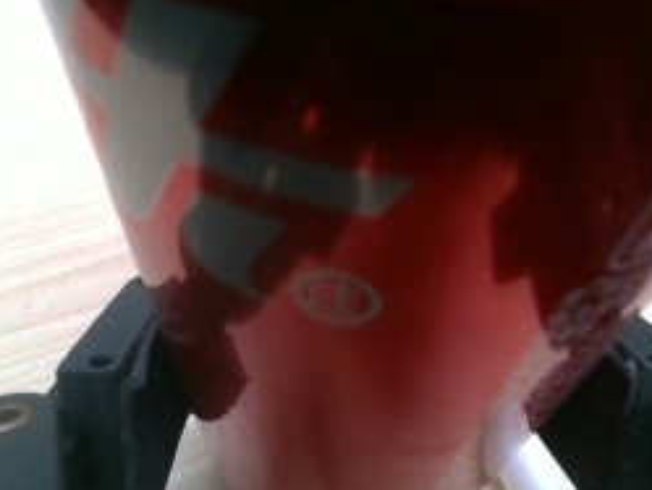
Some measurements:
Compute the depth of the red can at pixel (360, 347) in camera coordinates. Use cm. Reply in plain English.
Maybe 5.1 cm.

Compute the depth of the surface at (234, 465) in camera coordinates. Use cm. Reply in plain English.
Maybe 8.1 cm.

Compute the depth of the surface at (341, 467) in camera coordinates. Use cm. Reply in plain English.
Maybe 6.8 cm.

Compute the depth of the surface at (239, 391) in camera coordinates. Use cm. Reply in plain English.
Maybe 6.4 cm.

